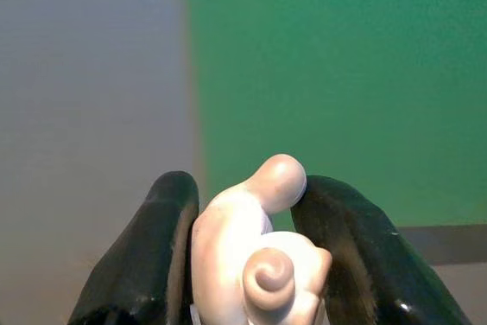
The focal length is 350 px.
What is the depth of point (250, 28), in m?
0.26
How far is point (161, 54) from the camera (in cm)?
27.9
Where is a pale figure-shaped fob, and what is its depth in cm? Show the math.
Position in the image: (258, 277)
Opposite edges: (192, 285), (321, 248)
Size in pixels = sqrt((321 - 192)^2 + (285 - 248)^2) = 134 px
True size ≈ 2.8 cm
Distance = focal length * true size / size in pixels = 350 * 2.8 / 134 = 7.3 cm
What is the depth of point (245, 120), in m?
0.30
